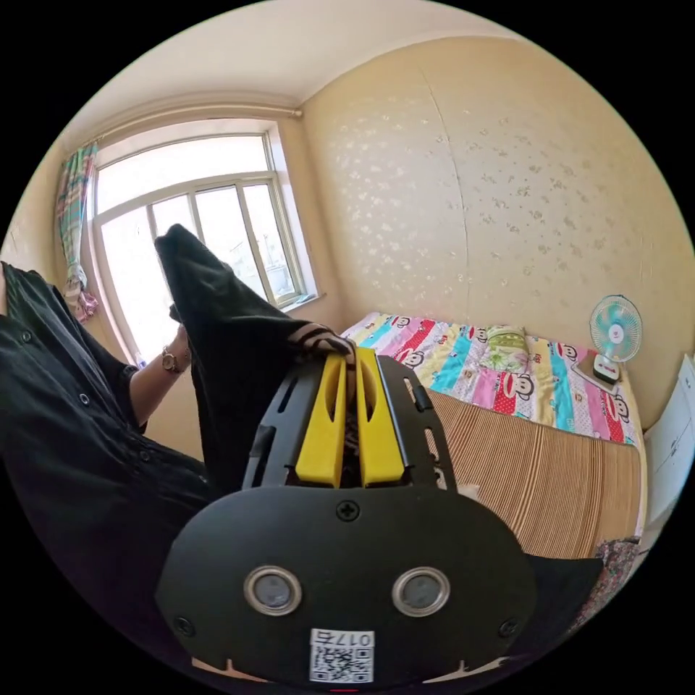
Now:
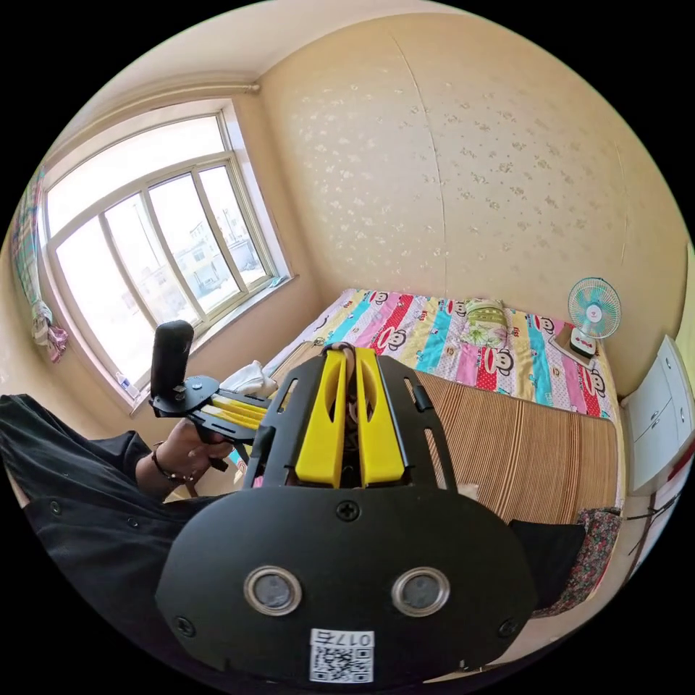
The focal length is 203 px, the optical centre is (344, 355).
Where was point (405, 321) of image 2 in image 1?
[425, 343]
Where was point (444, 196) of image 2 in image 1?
[467, 222]
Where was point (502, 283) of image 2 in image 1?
[524, 309]
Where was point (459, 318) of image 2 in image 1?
[480, 343]
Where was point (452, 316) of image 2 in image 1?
[472, 341]
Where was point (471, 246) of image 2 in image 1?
[493, 271]
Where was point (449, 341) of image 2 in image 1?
[467, 365]
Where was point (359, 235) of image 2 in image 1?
[386, 260]
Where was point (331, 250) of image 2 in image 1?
[359, 273]
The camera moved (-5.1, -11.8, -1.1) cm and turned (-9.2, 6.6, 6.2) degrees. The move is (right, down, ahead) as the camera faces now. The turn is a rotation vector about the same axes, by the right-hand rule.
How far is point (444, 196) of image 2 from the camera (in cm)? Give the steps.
Same point in image 1: (467, 222)
Lens distortion: too large to triangulate
Depth by eye: about 105.0 cm
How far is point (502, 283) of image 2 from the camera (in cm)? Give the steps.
Same point in image 1: (524, 309)
Lens distortion: too large to triangulate
Depth by eye: about 121.8 cm
